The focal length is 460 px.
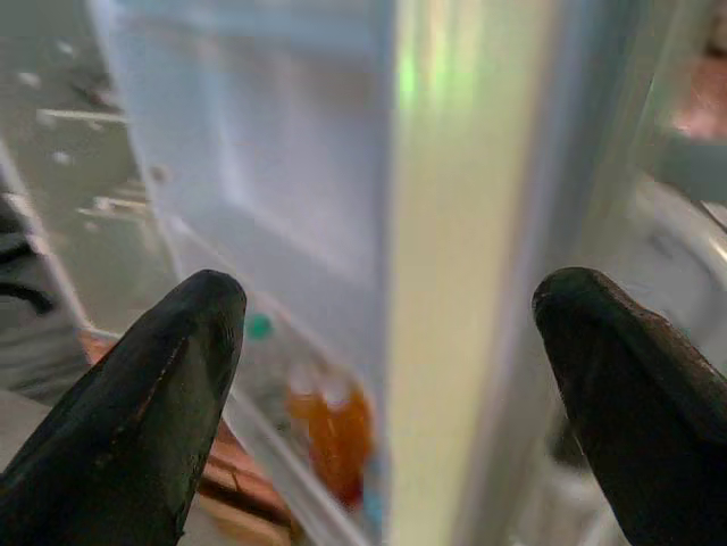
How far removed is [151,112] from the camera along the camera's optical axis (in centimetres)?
40.5

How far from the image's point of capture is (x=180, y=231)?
1.545 ft

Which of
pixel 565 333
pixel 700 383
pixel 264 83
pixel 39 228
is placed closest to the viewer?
pixel 700 383

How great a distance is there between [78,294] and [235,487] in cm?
46.0

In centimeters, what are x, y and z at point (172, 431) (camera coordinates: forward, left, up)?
(6.8, 2.8, -2.4)

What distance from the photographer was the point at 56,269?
80.9 cm

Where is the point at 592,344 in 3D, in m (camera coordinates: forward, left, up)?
(0.080, -0.040, -0.013)

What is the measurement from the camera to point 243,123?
420 mm

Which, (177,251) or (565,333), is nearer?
(565,333)

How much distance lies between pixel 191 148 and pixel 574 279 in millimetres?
424

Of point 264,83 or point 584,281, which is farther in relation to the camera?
point 264,83

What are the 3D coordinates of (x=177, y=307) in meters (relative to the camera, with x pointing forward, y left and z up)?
(0.080, 0.033, -0.007)

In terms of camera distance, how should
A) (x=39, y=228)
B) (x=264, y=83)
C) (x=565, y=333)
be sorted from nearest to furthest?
(x=565, y=333)
(x=264, y=83)
(x=39, y=228)

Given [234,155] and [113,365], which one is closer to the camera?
[113,365]

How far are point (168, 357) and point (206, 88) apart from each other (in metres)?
0.41

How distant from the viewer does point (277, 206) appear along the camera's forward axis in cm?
44.7

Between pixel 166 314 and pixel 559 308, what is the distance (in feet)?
0.24

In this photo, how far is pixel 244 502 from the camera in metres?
0.86

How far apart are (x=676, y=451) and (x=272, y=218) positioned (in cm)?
42.8

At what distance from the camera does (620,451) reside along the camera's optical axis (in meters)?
0.07

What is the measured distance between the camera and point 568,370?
0.284 feet

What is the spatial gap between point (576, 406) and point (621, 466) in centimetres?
1.3

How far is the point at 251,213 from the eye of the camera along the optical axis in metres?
0.48
